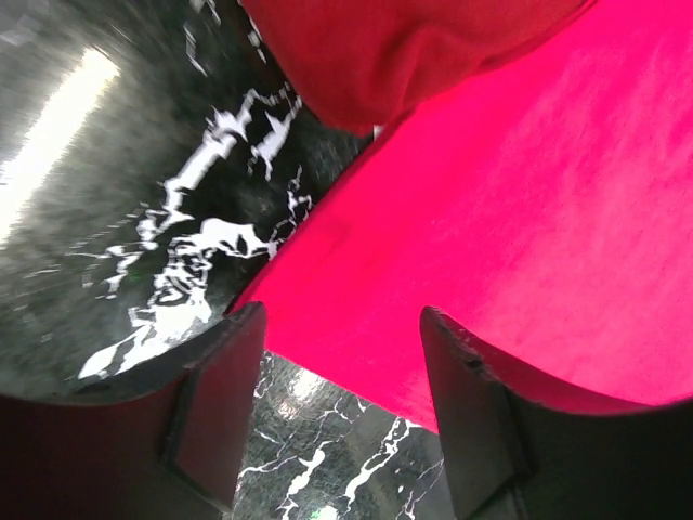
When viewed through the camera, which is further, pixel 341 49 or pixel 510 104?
pixel 510 104

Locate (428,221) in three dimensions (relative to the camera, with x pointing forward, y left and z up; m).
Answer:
(0.186, -0.035, 0.019)

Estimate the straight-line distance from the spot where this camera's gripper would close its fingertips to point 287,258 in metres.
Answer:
0.037

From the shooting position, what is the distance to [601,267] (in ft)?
0.775

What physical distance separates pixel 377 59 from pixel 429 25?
0.023 metres

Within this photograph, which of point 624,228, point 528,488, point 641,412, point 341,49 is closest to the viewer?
point 641,412

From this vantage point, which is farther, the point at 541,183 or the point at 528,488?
the point at 541,183

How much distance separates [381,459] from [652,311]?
0.196m

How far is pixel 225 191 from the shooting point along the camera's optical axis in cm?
15.3

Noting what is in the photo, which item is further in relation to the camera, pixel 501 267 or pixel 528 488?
pixel 501 267

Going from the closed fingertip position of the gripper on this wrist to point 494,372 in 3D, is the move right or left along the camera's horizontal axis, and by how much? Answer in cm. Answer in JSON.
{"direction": "right", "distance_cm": 3.3}

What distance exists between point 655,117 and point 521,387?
204 millimetres

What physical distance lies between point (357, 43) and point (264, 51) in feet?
0.129

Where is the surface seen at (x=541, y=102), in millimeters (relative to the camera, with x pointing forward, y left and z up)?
(185, -86, 71)

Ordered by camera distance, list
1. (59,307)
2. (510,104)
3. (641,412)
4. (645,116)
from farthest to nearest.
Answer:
1. (645,116)
2. (510,104)
3. (59,307)
4. (641,412)

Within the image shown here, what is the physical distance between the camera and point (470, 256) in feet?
0.657

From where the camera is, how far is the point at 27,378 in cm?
15.1

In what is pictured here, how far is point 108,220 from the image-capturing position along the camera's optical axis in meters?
0.143

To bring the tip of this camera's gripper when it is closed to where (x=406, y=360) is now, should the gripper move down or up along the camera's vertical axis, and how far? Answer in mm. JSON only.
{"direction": "down", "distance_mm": 28}

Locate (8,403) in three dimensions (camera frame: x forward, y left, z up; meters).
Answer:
(0.041, 0.033, -0.014)

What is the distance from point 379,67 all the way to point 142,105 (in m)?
0.077

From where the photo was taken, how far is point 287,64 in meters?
0.123

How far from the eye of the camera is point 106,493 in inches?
2.36

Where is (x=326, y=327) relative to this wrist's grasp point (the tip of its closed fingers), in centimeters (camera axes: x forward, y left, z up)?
(3.7, 0.8, -0.9)

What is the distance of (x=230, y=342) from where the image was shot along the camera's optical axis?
4.25 inches

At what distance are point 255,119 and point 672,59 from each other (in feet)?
0.663

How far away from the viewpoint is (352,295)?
18.6cm
